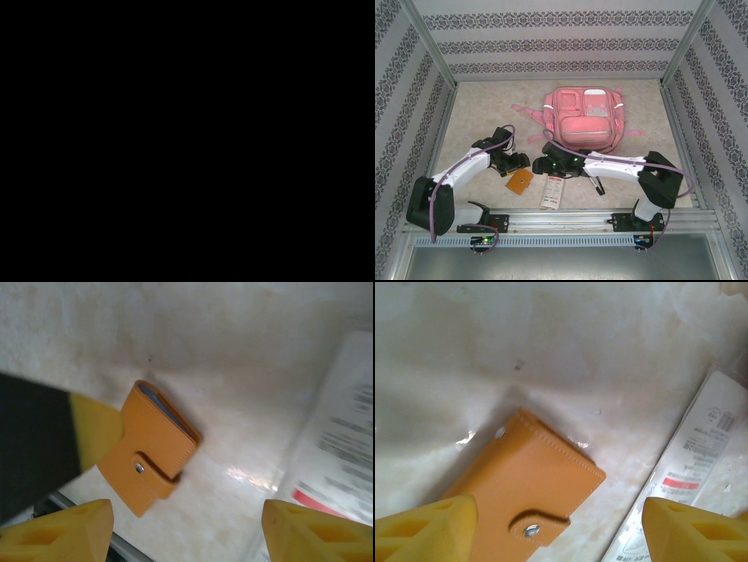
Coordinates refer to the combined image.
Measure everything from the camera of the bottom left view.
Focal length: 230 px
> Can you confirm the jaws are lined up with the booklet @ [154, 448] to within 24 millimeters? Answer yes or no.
No.
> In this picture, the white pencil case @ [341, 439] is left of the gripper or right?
I'm going with right.
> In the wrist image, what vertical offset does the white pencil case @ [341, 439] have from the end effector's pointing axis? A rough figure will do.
Go 14 millimeters up.
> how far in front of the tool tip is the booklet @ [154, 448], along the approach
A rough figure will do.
Around 87 millimeters forward.
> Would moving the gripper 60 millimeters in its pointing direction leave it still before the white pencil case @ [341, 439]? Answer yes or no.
No.
